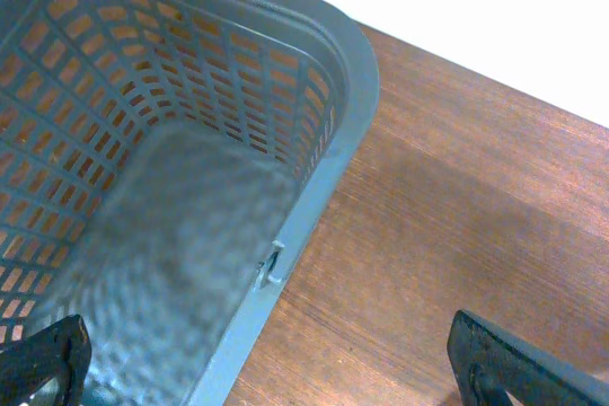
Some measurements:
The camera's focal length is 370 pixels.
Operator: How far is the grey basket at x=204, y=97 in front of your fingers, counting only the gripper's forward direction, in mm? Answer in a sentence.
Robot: The forward distance from the fingertips along the gripper's axis to the grey basket at x=204, y=97 is 358 mm.
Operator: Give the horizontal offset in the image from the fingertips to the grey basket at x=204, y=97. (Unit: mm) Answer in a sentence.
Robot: The off-center distance of the grey basket at x=204, y=97 from the gripper centerline is 77 mm to the left.
